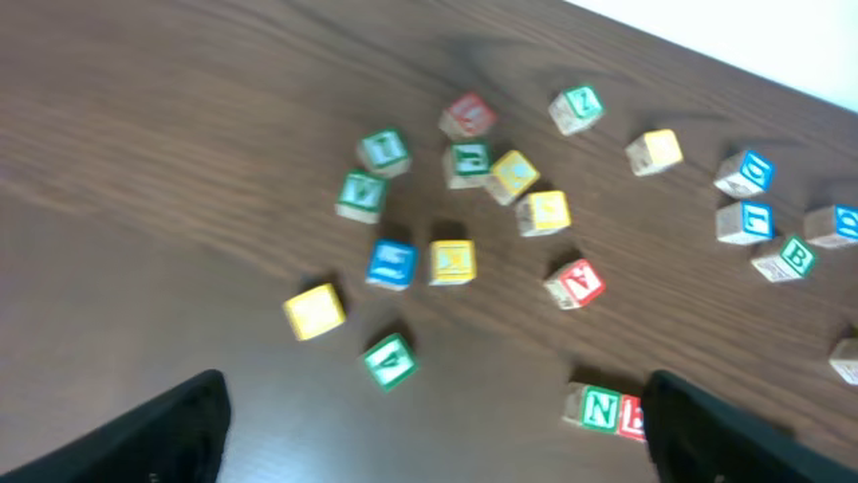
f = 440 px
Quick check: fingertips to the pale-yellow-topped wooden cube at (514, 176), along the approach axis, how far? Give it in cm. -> 27.3
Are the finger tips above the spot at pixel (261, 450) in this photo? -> yes
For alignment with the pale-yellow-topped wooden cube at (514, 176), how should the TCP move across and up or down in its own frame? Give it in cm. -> 6.7 right, 3.7 down
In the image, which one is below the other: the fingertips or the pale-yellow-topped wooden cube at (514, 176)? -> the fingertips
